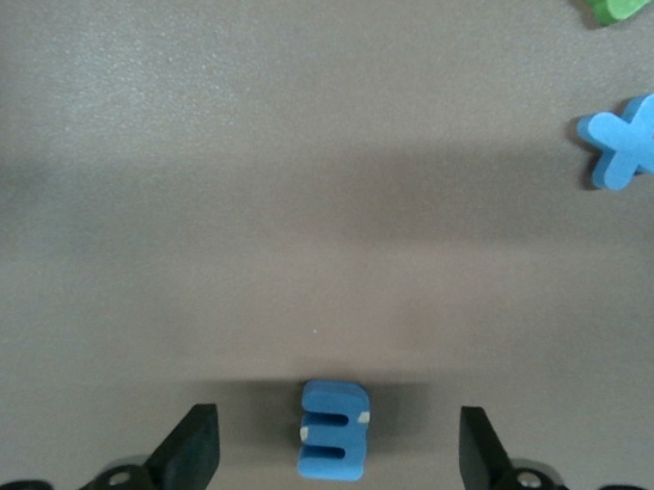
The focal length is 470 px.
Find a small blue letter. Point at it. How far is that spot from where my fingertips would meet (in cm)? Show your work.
Where the fingertips would meet: pixel (338, 437), depth: about 16.4 cm
Small blue letter: pixel (335, 429), depth: about 16.4 cm
Forward = object depth - fingertip depth = 16.4 - 16.4 = 0.0 cm
Right of the fingertips: about -0.1 cm
Down from the fingertips: about -0.3 cm
Total distance = sqrt(forward^2 + right^2 + down^2) = sqrt(0.0^2 + (-0.1)^2 + (-0.3)^2) = 0.3 cm
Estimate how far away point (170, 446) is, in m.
0.123
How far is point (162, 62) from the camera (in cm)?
13.6
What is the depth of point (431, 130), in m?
0.142
